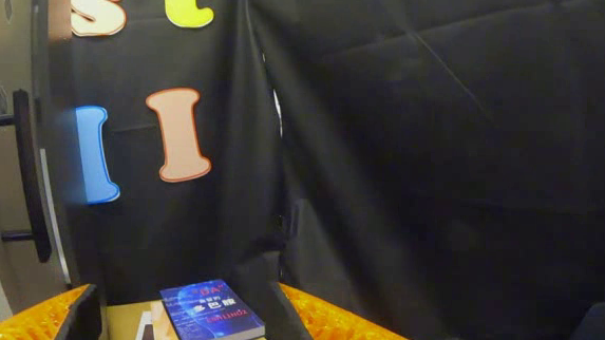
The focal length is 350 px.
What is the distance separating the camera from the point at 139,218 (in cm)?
75.2

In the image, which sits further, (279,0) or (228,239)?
(228,239)

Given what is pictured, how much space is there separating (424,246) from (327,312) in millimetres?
540

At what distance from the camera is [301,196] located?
862mm

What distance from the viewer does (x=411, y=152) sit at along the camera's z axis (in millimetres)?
569

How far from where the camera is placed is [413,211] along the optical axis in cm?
61.0

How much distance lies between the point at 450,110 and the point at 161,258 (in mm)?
748

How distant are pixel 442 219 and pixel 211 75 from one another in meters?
0.658

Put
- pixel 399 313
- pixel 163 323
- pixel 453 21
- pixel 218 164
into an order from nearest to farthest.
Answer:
pixel 453 21 → pixel 163 323 → pixel 399 313 → pixel 218 164

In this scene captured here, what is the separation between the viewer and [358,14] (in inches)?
21.67

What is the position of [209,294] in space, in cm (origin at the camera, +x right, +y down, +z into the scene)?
(-15.2, 25.9, 56.7)

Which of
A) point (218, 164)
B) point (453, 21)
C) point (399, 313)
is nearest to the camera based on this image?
point (453, 21)

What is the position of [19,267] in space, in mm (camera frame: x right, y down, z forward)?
(-186, 85, 166)

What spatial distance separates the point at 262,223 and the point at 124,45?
0.627 m

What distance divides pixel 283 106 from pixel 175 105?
266 millimetres

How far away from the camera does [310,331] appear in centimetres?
11.2

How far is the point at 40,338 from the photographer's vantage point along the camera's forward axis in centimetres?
7.6

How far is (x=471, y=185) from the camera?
19.26 inches

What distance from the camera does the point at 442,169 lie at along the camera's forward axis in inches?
20.69

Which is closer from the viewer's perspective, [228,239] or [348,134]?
[348,134]

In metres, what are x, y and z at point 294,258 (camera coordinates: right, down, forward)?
(-0.011, 0.260, 0.872)

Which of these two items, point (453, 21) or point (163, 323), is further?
point (163, 323)

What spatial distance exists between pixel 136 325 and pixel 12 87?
643 mm
